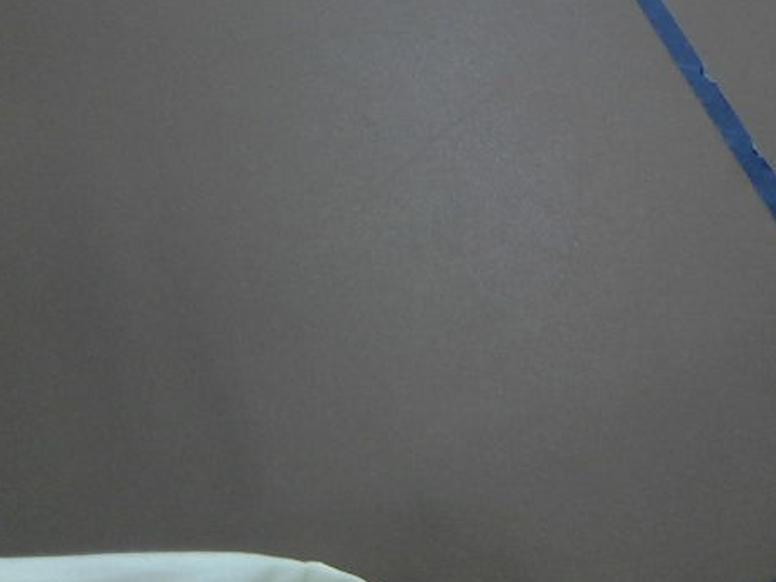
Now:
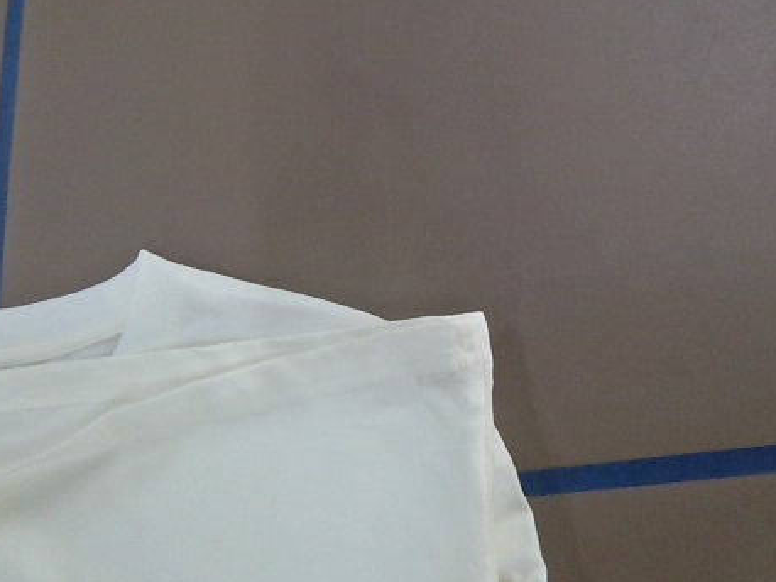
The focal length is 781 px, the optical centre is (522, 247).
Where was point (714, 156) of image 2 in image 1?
[623, 239]
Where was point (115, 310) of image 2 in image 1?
out of view
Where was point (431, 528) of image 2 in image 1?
out of view
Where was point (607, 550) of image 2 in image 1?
out of view
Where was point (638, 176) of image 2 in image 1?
[545, 281]
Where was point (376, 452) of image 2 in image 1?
out of view
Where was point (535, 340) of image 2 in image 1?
[479, 521]
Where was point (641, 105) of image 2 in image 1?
[523, 201]
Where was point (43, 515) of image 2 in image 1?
out of view
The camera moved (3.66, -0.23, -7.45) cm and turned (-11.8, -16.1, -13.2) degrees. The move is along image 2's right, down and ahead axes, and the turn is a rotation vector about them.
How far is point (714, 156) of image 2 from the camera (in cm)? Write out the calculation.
Same point in image 1: (623, 239)
Lens distortion: small
Corrected for the turn = (623, 239) rotated by (11.8, 16.1, 13.2) degrees = (884, 122)
Shift in x = 884 − 714 = 170 px
Pixels from centre = 884 − 522 = 362 px
Depth = (focal length × move right − pixels from centre × move ahead) ÷ shift = (781 × 3.66 − 362 × (-7.45)) ÷ 170 = (2858.46 − (-2696.9)) ÷ 170 = 5555.36 ÷ 170 = 32.7 cm
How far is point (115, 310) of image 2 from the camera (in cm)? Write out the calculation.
Same point in image 1: out of view, so can't triangulate
Depth by eye ≈ 35.3 cm
